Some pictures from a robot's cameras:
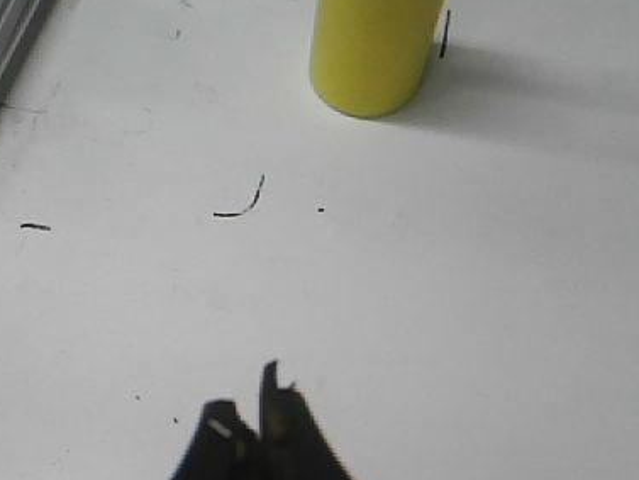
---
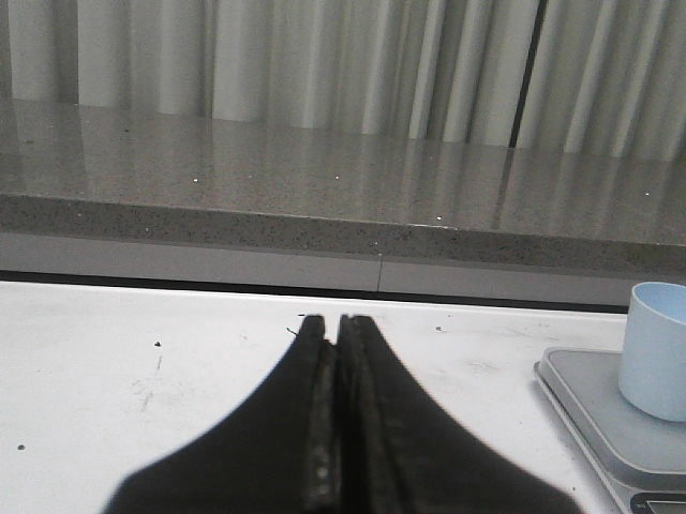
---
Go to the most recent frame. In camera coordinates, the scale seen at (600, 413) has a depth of 39.0 centimetres.
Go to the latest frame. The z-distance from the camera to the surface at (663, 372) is 37.3 centimetres.
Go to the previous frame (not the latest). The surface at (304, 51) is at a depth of 49.0 centimetres.
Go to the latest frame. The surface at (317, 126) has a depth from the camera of 104.6 centimetres.
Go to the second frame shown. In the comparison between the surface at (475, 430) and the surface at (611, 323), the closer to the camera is the surface at (475, 430).
